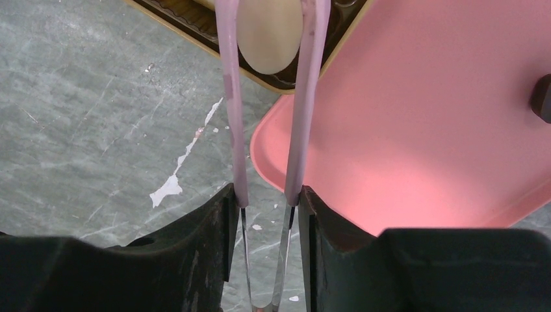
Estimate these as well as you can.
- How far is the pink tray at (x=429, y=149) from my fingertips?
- about 5.4 inches
